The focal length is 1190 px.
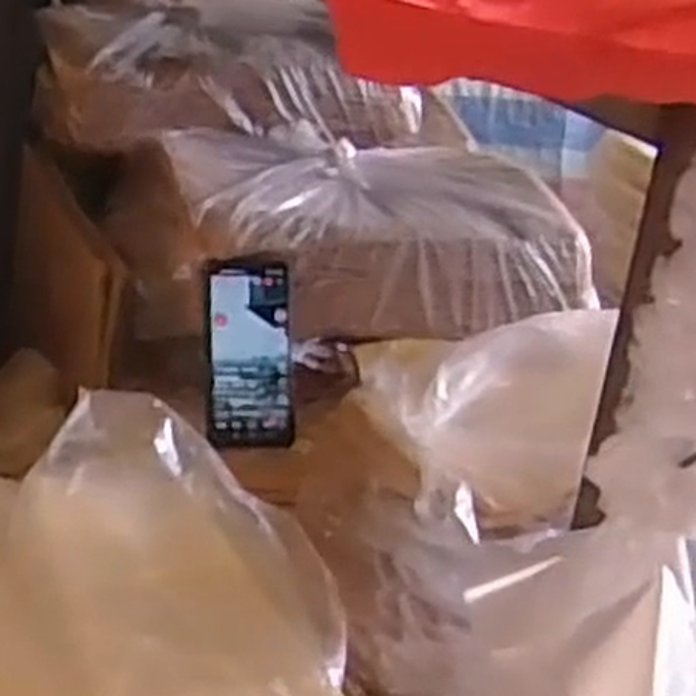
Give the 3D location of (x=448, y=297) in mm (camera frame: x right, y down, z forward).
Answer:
(93, -47, 1119)

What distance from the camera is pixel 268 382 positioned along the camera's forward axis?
1.02 m

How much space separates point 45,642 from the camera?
2.467 ft

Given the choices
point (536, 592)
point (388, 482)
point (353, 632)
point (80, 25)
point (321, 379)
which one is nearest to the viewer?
point (536, 592)

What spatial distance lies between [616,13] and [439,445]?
0.60m

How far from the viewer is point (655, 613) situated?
1.483 ft

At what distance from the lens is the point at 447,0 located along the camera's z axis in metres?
0.37

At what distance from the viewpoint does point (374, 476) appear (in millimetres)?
927

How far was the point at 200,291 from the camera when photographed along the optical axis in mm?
1016

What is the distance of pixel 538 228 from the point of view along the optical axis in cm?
115.6

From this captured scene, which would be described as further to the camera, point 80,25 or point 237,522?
point 80,25

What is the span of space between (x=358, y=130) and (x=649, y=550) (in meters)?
0.98

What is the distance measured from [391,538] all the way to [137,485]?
18.4 centimetres

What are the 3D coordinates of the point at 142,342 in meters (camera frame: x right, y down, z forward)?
(-0.191, -0.005, 1.099)

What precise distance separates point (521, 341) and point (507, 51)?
663 millimetres

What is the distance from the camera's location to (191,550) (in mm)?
795

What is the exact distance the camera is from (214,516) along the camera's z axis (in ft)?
2.65

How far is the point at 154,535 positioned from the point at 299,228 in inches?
14.03

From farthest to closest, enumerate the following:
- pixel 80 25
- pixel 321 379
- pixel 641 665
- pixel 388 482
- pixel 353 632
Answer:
pixel 80 25
pixel 321 379
pixel 388 482
pixel 353 632
pixel 641 665

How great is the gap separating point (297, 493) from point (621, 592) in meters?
0.49

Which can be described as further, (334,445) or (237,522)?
(334,445)

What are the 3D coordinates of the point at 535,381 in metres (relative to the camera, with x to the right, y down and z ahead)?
(0.149, 0.026, 0.969)
